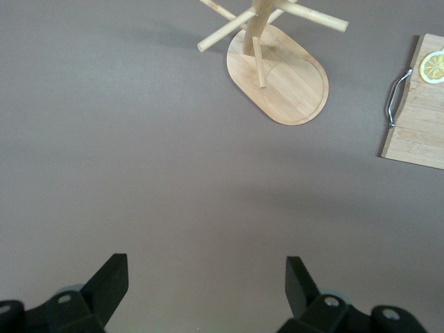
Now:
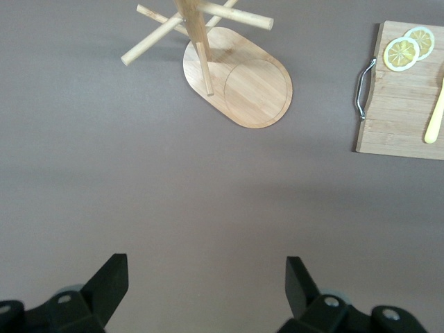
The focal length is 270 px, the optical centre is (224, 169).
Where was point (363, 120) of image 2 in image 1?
[392, 127]
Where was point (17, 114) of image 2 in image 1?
[60, 89]
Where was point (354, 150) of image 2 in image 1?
[380, 156]
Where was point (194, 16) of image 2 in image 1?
[269, 12]
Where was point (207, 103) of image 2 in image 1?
[245, 96]
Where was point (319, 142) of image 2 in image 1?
[347, 144]
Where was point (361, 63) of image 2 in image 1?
[397, 72]
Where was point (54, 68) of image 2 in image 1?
[101, 47]
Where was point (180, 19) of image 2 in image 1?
[253, 13]
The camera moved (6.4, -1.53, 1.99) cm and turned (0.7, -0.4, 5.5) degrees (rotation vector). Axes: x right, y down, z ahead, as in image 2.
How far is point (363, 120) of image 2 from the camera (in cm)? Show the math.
Same point in image 1: (392, 127)
Lens distortion: small
With the camera's turn undone = (392, 127) rotated by (-0.7, 0.4, -5.5) degrees = (390, 114)
Parallax in x = 390 − 363 = 27 px
Pixels from centre = 390 − 224 = 166 px
Depth = (focal length × move right − pixels from centre × move ahead) / parallax = (270 × 6.4 − 166 × 1.99) / 27 = (1728 − 330.34) / 27 = 1397.66 / 27 = 51.8 cm
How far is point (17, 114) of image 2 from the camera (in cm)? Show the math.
Same point in image 1: (60, 89)
Lens distortion: small
With the camera's turn undone = (60, 89) rotated by (-0.7, 0.4, -5.5) degrees = (56, 109)
Parallax in x = 56 − 17 = 39 px
Pixels from centre = 56 − 224 = -168 px
Depth = (focal length × move right − pixels from centre × move ahead) / parallax = (270 × 6.4 − (-168) × 1.99) / 39 = (1728 − (-334.32)) / 39 = 2062.32 / 39 = 52.9 cm
